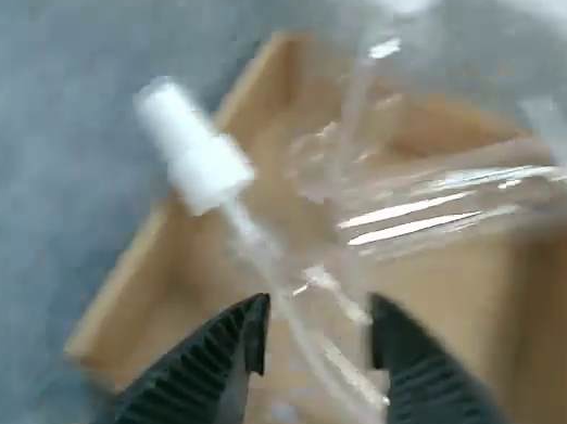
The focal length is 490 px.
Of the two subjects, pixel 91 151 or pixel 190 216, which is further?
pixel 91 151

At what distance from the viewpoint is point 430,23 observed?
0.919 feet

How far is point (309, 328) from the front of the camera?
0.190 meters

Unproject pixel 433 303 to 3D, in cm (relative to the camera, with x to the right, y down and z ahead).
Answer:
(6.3, 3.8, 20.0)

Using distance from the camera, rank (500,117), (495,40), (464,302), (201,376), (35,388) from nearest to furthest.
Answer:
1. (201,376)
2. (35,388)
3. (464,302)
4. (500,117)
5. (495,40)

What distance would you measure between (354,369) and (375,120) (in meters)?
0.107

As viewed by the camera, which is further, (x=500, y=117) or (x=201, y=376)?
(x=500, y=117)

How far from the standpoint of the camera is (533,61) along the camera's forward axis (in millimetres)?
275

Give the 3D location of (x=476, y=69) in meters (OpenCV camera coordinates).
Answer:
(0.107, -0.079, 0.267)

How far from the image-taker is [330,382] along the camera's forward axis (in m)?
0.182

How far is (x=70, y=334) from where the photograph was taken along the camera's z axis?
7.14 inches

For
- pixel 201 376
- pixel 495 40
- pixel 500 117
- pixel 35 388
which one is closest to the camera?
pixel 201 376

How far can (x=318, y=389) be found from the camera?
0.593 ft

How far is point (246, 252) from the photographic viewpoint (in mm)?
201

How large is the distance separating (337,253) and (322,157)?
47mm

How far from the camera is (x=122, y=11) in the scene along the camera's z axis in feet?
0.836

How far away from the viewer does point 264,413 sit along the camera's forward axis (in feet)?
0.576

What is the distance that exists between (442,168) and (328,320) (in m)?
0.089

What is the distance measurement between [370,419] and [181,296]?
3.31 inches

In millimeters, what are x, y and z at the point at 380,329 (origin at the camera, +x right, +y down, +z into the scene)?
(23, 27, 113)

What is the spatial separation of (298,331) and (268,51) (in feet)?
0.365

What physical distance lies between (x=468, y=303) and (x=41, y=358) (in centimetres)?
16.4

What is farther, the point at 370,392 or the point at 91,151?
the point at 91,151
